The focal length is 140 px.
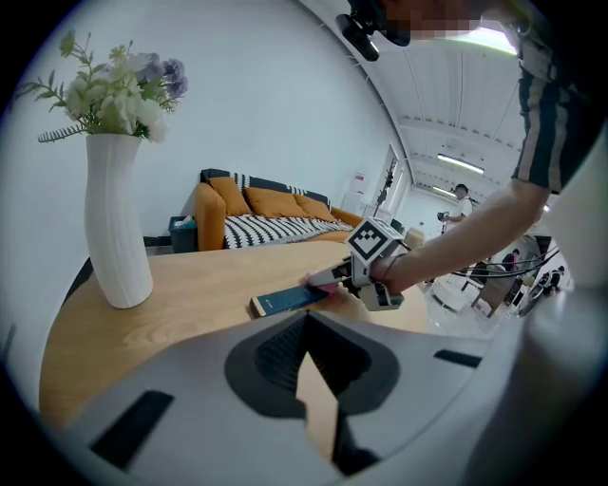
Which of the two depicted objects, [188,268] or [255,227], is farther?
[255,227]

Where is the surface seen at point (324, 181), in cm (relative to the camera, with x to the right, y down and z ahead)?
(27.0, -81.1, 180.6)

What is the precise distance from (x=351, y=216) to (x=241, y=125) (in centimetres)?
150.8

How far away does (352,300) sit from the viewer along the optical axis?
1.059ft

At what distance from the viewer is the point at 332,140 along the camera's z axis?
1.558 metres

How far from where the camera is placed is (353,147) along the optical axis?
1.886m

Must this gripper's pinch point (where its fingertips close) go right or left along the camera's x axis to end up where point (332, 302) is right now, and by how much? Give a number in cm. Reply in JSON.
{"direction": "right", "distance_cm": 5.3}

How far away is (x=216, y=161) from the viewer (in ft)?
2.996

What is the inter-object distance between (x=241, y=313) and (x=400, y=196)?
6070 mm

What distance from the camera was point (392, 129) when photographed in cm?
245.7

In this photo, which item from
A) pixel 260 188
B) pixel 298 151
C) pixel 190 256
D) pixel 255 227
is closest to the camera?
pixel 190 256

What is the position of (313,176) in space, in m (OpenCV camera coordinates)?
(0.120, -0.814, 1.649)

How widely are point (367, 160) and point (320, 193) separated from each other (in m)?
1.318

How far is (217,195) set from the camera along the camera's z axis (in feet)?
1.999

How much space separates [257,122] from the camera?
0.961 metres

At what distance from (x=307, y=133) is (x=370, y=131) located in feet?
4.842

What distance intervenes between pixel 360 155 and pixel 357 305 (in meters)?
2.509

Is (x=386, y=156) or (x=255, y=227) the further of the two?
(x=386, y=156)

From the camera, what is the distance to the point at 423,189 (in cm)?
433.7

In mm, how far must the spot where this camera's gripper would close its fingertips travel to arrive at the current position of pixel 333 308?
199

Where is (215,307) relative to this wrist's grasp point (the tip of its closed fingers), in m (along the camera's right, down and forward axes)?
(-0.154, 0.053, 0.092)

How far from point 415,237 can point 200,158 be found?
5.403 m

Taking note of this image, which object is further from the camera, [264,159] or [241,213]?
[264,159]

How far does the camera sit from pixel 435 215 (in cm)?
407.6

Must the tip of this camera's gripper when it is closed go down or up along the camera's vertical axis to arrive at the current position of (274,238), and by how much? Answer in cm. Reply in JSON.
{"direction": "up", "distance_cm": 7.6}

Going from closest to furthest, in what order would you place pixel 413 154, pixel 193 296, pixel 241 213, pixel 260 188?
pixel 193 296
pixel 241 213
pixel 260 188
pixel 413 154

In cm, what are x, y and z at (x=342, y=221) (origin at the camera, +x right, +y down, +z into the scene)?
(49.7, -27.4, 180.9)
